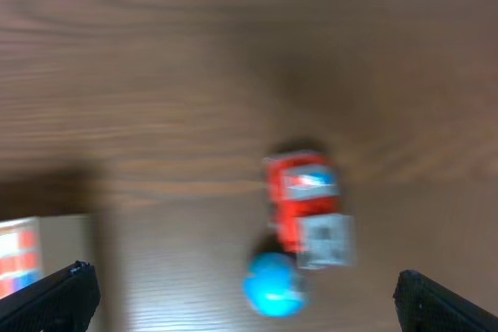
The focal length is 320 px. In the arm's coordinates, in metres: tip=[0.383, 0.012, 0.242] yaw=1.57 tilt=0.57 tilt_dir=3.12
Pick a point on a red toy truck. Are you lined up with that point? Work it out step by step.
Red toy truck: pixel (310, 225)
Spot straight below the gripper: (240, 239)
Gap right in the image ~ 0.059 m
Gap up in the image ~ 0.016 m
Image right, in the arm's axes = (cos(yaw), sin(yaw)) = (cos(1.57), sin(1.57)) = (0.001, 1.000)
Image up, in the arm's axes = (-sin(yaw), cos(yaw)) = (-1.000, 0.001)
Move = gap right * image right + gap up * image up = 0.059 * (0.001, 1.000) + 0.016 * (-1.000, 0.001) = (-0.016, 0.059) m
Target = tip + move = (0.383, 0.012) + (-0.016, 0.059) = (0.367, 0.071) m
Distance to move = sqrt((-0.016)**2 + 0.059**2) = 0.061 m
Lined up (within 0.02 m)? 0.061 >= 0.02, so no
